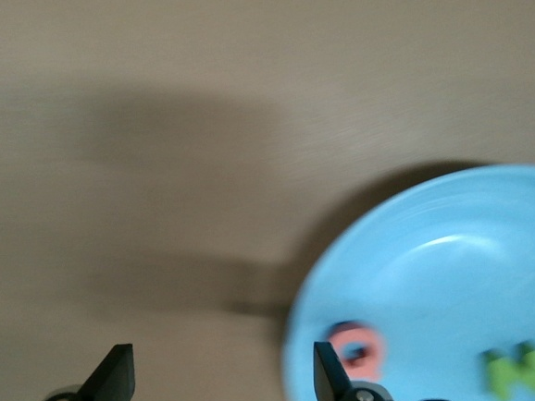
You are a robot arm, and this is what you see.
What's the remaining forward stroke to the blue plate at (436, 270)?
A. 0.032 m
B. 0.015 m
A.
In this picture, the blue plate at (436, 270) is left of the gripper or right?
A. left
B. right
B.
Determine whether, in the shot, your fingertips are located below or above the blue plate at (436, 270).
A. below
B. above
A.
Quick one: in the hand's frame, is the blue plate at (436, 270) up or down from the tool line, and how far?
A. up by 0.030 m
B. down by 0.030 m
A.
